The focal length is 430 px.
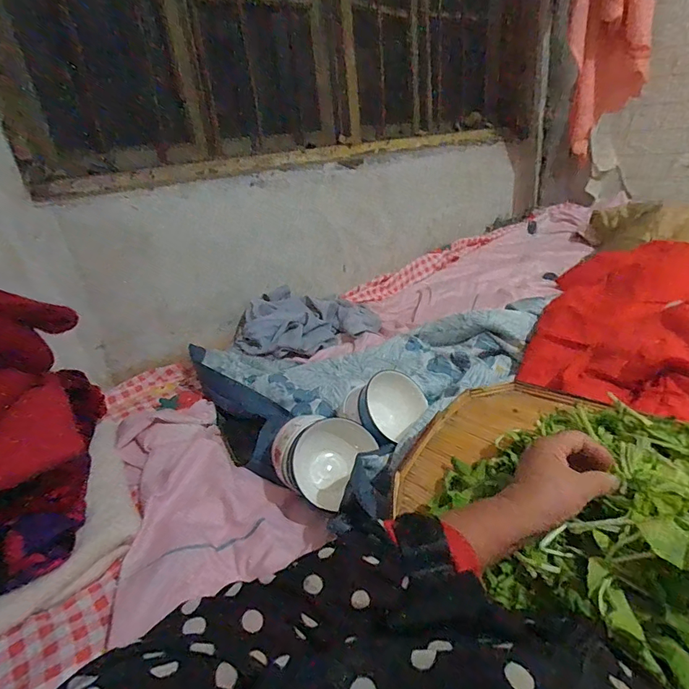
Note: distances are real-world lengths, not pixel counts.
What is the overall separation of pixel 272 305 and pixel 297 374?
0.858 ft

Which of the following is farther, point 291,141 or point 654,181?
point 654,181

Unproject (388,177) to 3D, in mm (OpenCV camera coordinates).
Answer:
(135, -508, 1312)

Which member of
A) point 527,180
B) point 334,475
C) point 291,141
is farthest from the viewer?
point 527,180

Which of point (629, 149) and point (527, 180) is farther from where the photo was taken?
point (527, 180)

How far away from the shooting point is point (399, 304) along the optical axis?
1.271m

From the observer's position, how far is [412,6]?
136.8 cm

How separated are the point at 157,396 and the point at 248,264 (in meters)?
0.405

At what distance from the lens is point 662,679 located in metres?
0.293

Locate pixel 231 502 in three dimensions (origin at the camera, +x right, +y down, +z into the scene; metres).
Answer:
(-0.173, 0.242, 0.661)

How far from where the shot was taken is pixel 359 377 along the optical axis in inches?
35.98

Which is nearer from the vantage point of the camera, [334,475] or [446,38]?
[334,475]

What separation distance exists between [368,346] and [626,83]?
115.6cm

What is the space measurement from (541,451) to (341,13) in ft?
4.335

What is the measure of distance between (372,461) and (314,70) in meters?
1.092

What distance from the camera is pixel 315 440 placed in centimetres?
67.2

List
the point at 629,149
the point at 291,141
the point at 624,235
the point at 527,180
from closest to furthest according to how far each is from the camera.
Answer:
1. the point at 291,141
2. the point at 624,235
3. the point at 629,149
4. the point at 527,180

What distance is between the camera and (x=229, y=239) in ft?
3.485

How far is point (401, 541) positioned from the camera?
0.324 meters

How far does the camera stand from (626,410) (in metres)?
0.526

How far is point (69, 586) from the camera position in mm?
553

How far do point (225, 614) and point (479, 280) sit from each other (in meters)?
1.281

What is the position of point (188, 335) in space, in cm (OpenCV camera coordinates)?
(-38.8, -2.2, 107.1)
